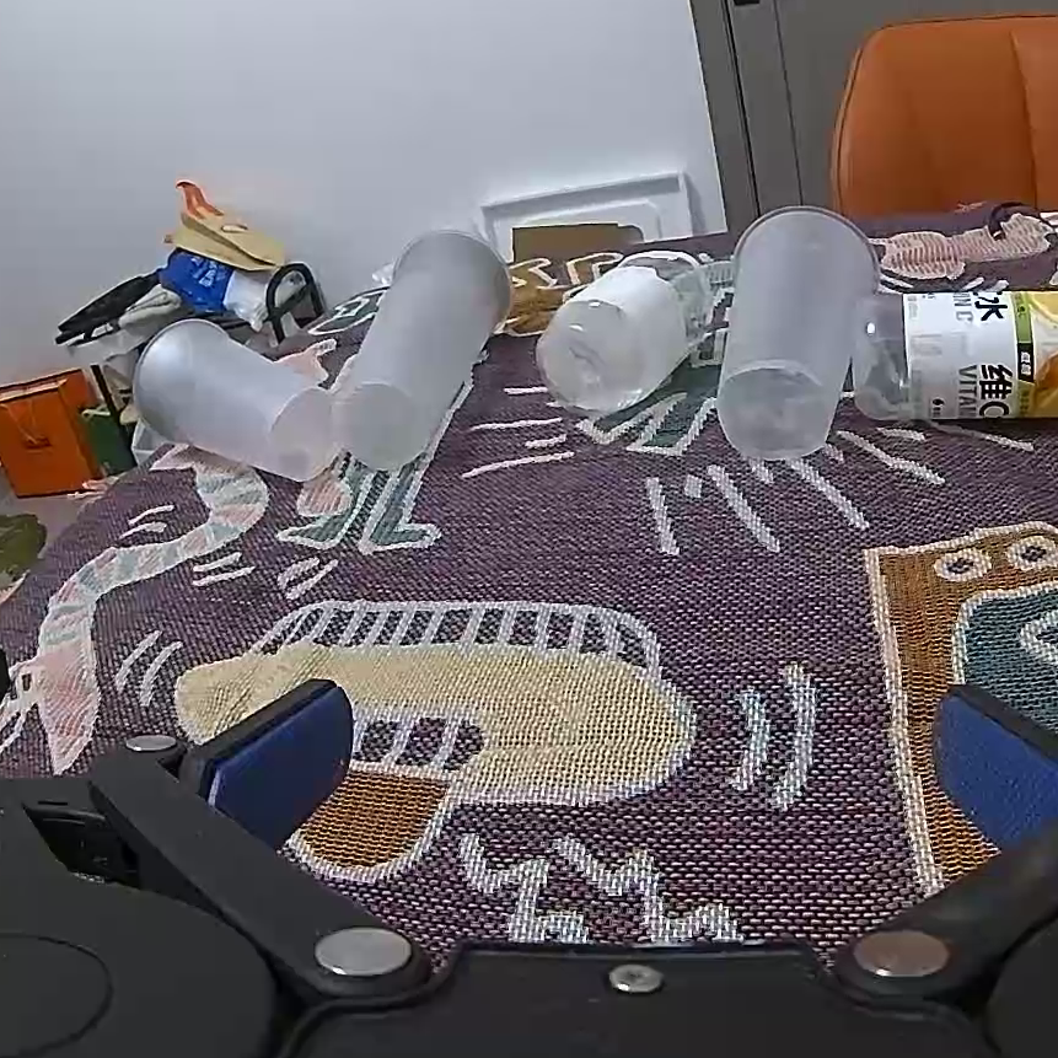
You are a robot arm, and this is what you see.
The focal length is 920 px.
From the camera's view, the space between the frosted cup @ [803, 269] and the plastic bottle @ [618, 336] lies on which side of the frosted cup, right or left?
left
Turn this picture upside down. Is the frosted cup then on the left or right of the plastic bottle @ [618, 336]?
left
